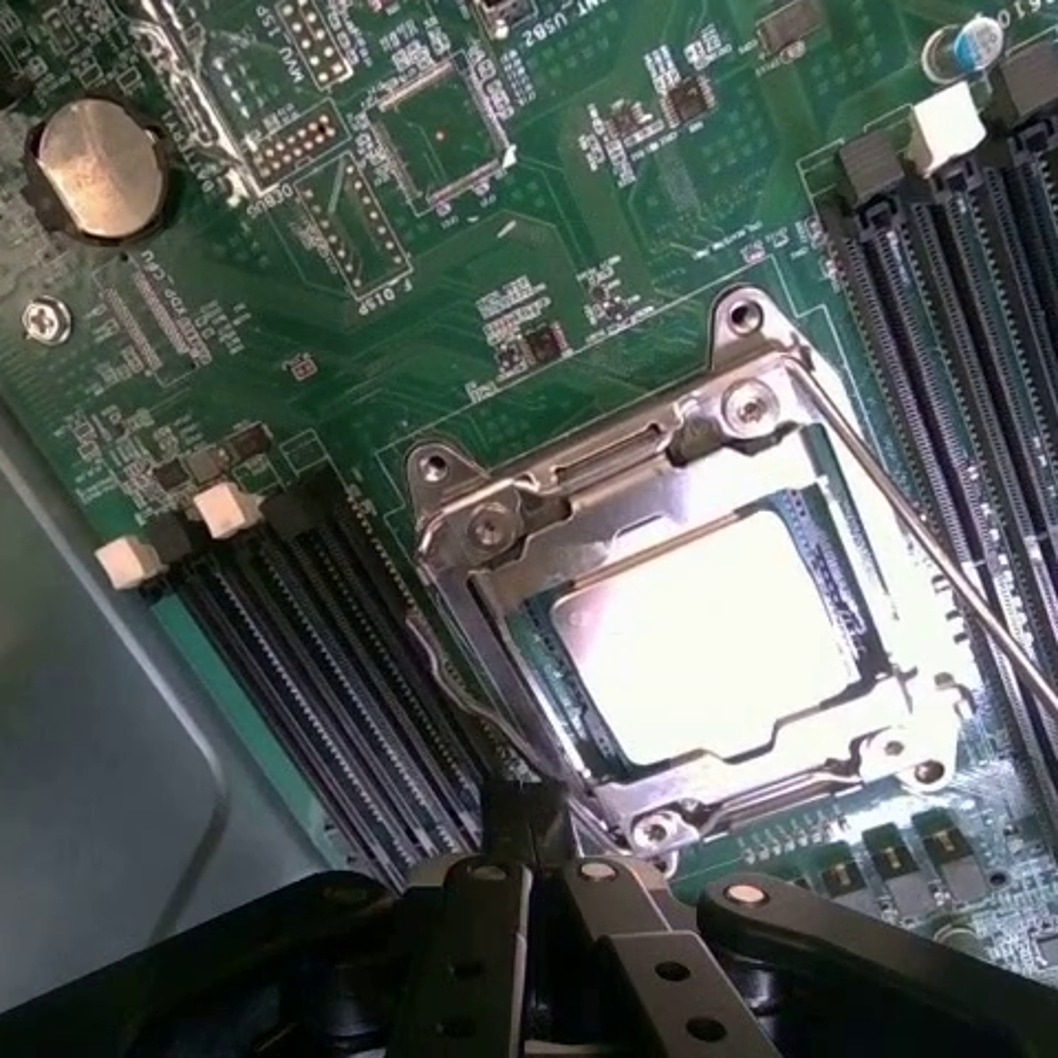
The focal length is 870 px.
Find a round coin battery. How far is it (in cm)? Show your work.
Position in the image: (102, 170)
Edge pixels: (58, 196), (155, 134)
Apparent size = sqrt((155 - 58)**2 + (196 - 134)**2) = 115 px
Actual size ~ 1.9 cm
Distance = focal length * actual size / apparent size = 870 * 1.9 / 115 = 14.4 cm
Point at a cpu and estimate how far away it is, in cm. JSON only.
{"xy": [724, 627], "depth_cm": 14.9}
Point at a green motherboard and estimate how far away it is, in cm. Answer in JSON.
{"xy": [591, 199], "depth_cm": 13.3}
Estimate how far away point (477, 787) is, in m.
0.174
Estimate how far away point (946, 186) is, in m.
0.114
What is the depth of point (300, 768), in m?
0.175
